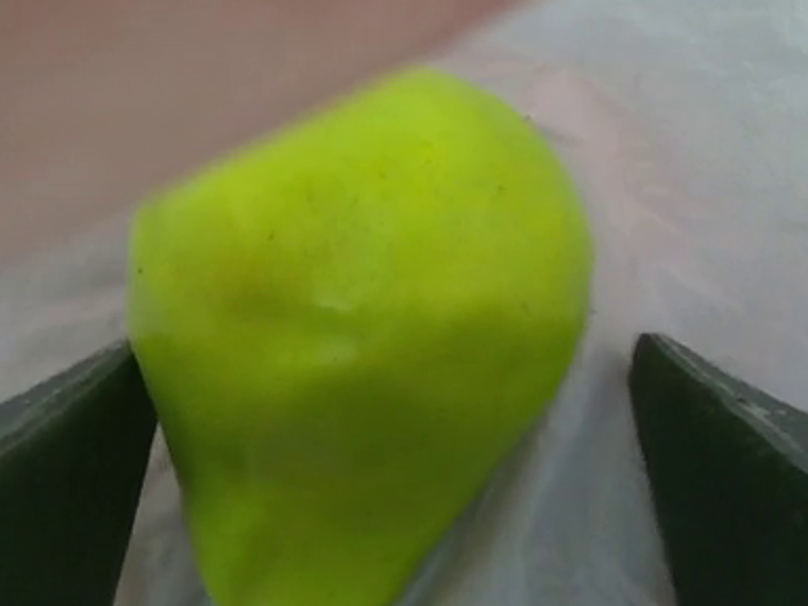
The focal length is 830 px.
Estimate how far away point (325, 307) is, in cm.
10.6
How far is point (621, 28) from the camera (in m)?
0.204
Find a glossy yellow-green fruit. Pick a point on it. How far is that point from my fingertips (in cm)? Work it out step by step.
Where the fingertips would meet: at (398, 349), depth ~ 14.9 cm
Glossy yellow-green fruit: at (361, 294), depth ~ 10.6 cm
Ahead = object depth - fingertip depth = 10.6 - 14.9 = -4.3 cm
Right of the fingertips ~ -0.4 cm
Down from the fingertips ~ -1.3 cm
Total distance = sqrt(ahead**2 + right**2 + down**2) = sqrt((-4.3)**2 + (-0.4)**2 + (-1.3)**2) = 4.5 cm
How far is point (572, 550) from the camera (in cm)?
13.8
